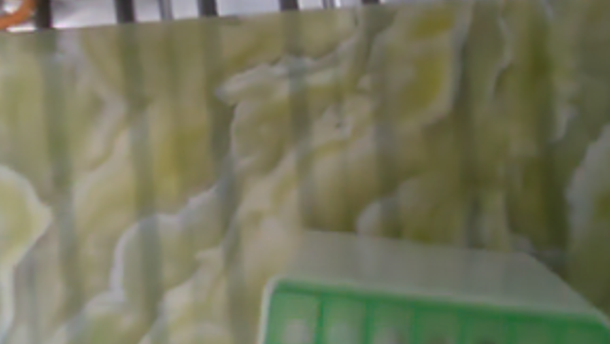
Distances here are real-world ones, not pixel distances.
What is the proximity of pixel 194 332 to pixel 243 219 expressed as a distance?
0.061 metres

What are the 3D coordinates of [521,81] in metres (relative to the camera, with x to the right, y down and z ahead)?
(0.105, -0.044, 0.459)

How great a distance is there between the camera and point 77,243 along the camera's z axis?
483 millimetres

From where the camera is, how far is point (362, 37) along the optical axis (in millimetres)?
461

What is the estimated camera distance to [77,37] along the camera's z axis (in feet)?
1.544

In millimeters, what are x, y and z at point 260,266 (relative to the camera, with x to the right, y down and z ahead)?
(-22, 47, 478)

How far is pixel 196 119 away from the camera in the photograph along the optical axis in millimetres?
471

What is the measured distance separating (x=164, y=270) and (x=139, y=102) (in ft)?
0.275

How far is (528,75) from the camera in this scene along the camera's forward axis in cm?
45.8

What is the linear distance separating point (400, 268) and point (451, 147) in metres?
0.082

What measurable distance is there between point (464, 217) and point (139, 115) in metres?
0.167

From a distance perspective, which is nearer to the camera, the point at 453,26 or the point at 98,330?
the point at 453,26

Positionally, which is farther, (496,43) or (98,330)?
(98,330)

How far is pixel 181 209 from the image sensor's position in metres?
0.477

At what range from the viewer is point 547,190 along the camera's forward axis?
464 mm

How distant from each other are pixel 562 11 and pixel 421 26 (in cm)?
6.8

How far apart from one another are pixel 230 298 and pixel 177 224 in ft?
0.148

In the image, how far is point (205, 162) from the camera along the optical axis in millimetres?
474

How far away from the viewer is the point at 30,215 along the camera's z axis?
0.483 meters

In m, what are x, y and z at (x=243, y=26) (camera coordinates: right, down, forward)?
(-0.030, -0.071, 0.465)
